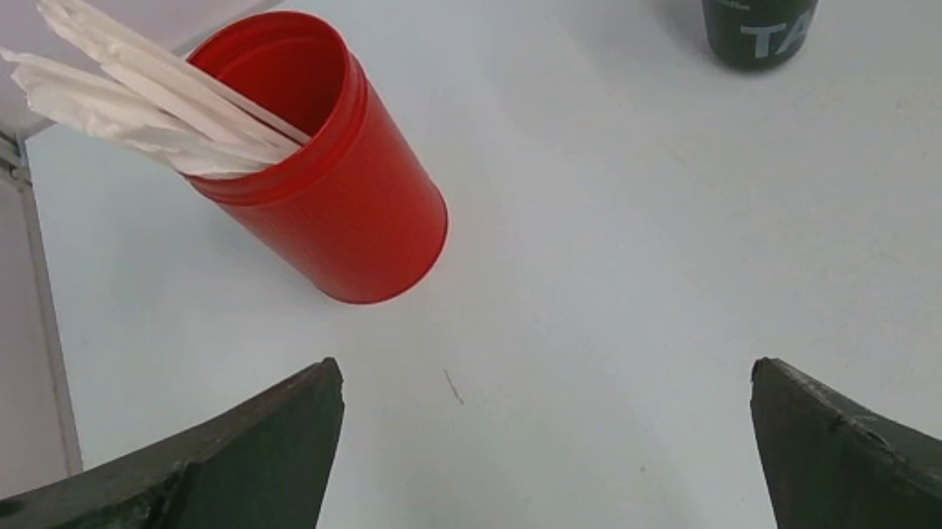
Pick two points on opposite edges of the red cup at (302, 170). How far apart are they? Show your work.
Real size ≈ 18.2 cm
Edges: (217, 33), (384, 300)
Size in the image = √((384 − 217)² + (300 − 33)²) = 315 px
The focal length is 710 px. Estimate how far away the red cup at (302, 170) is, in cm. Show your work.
Depth = focal length × real size / size in the image = 710 × 18.2 / 315 = 41.0 cm
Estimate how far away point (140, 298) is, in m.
0.51
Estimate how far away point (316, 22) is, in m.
0.37
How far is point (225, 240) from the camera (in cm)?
51.8
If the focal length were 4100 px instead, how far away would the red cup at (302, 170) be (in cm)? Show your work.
Depth = focal length × real size / size in the image = 4100 × 18.2 / 315 = 236.9 cm
